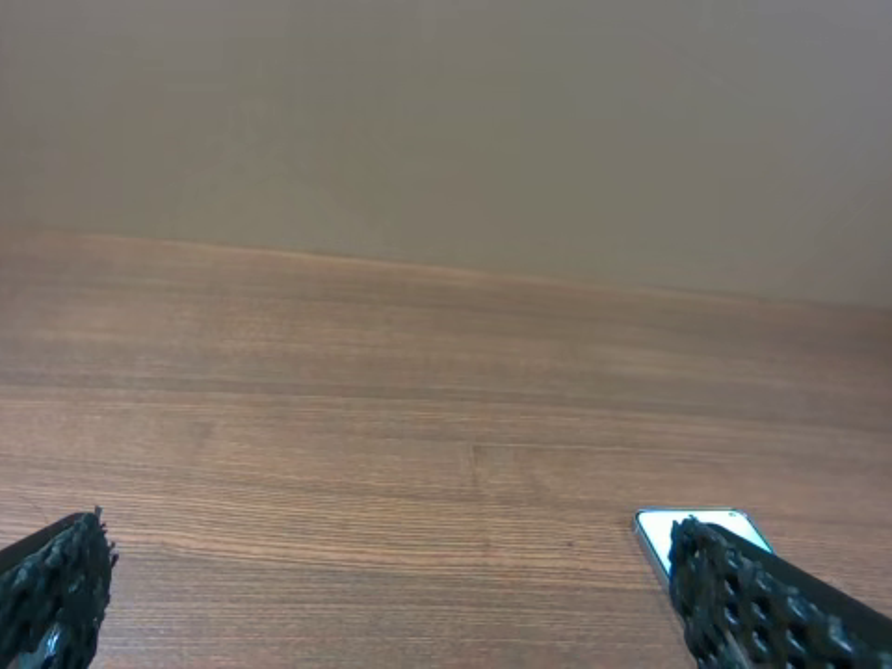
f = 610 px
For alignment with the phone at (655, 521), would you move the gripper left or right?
right
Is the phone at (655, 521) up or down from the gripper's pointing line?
down
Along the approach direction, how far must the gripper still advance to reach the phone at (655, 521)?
18.8 cm
